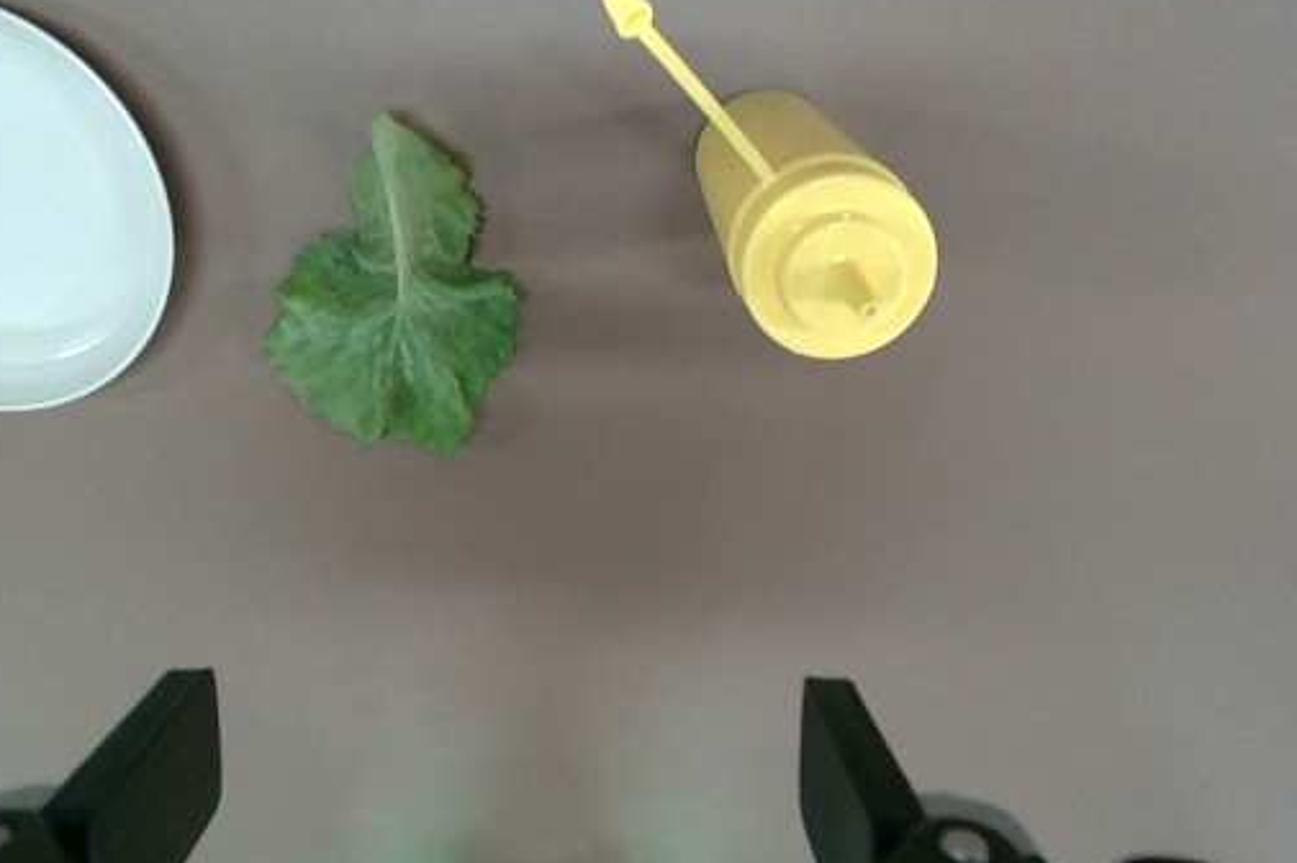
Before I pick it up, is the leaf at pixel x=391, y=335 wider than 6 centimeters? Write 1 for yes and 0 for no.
1
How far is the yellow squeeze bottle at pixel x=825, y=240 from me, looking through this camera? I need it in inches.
11.8 inches.
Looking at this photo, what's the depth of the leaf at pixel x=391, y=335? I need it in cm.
47.9 centimeters.
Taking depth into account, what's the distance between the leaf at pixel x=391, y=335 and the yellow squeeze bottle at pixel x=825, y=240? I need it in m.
0.246 meters.
